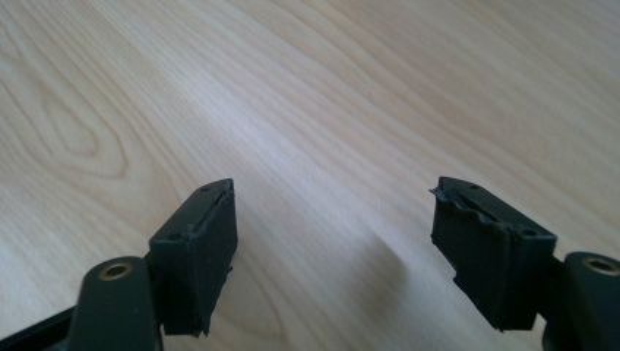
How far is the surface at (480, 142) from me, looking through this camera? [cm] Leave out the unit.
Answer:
15.6
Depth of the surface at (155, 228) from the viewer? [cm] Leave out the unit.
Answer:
10.5
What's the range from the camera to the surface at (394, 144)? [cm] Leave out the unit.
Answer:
14.4
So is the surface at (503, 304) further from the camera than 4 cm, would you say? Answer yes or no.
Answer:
Yes.
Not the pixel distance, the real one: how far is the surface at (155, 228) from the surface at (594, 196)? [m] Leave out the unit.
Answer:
0.196
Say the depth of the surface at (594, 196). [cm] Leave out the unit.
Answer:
15.4
